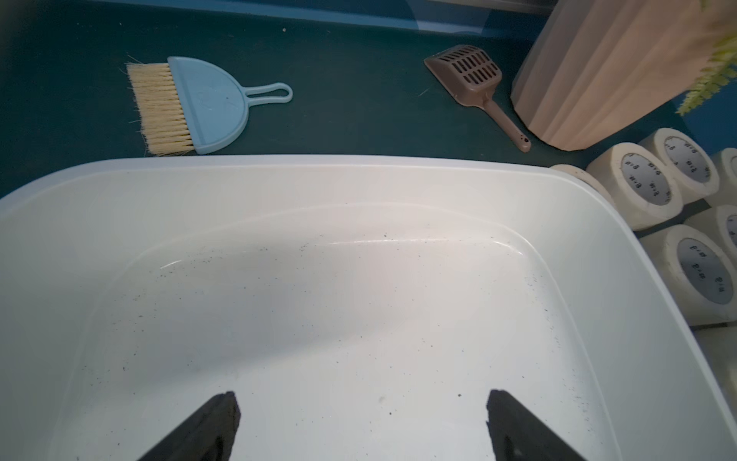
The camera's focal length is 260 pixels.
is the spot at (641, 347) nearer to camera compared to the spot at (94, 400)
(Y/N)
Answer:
N
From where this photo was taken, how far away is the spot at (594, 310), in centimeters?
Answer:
Roughly 25.0 cm
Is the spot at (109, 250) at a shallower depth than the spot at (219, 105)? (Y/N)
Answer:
Y
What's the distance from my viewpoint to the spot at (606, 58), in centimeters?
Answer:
Roughly 27.4 cm
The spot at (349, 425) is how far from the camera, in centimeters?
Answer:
Roughly 20.2 cm
